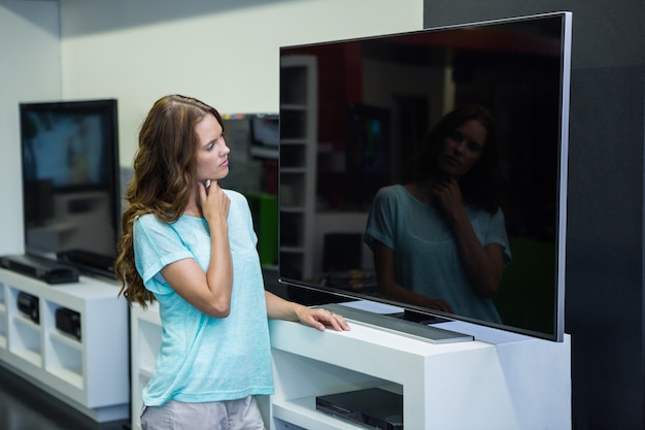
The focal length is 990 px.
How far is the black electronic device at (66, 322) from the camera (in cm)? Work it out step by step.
Opposite edges: (56, 308), (80, 341)
Real size ~ 18.2 cm
Apparent size = sqrt((80 - 56)**2 + (341 - 308)**2) = 41 px
Depth = focal length * real size / apparent size = 990 * 18.2 / 41 = 439.5 cm
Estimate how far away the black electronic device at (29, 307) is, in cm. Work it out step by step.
Opposite edges: (19, 291), (39, 323)
Real size ~ 18.7 cm
Apparent size = sqrt((39 - 19)**2 + (323 - 291)**2) = 38 px
Depth = focal length * real size / apparent size = 990 * 18.7 / 38 = 487.2 cm
